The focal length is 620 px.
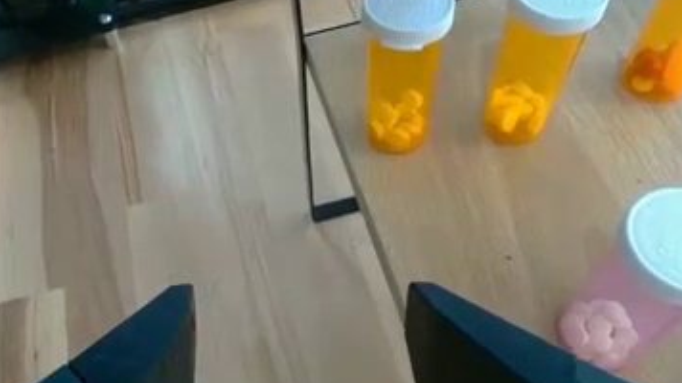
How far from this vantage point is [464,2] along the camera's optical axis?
0.28 meters

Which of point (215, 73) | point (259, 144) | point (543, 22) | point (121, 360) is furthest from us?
point (215, 73)

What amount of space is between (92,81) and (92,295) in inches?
7.07

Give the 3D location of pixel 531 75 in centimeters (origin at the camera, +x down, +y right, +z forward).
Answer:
(-3.7, 6.0, 21.2)

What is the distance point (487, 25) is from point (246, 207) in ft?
0.62

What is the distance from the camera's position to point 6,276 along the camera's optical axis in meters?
0.36

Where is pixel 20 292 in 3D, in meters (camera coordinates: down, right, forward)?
(0.062, -0.198, 0.359)

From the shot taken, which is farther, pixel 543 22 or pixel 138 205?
pixel 138 205

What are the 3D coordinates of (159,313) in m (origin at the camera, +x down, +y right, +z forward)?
(0.018, -0.027, 0.089)

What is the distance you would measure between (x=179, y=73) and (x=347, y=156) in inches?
10.45

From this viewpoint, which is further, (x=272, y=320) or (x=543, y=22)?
(x=272, y=320)

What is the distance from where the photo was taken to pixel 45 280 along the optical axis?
14.32 inches

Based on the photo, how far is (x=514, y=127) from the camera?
0.758ft

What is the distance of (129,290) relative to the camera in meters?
0.36

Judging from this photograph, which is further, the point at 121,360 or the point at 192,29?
the point at 192,29

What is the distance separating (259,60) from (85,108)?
0.14m

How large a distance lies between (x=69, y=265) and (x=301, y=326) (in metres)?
0.15

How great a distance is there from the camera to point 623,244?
0.15 meters

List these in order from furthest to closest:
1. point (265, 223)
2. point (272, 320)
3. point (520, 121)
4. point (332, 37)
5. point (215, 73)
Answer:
point (215, 73) > point (265, 223) > point (272, 320) > point (332, 37) > point (520, 121)

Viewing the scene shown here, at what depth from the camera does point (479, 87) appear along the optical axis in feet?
0.82

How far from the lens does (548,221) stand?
21.9 centimetres

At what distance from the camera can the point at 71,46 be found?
0.47m
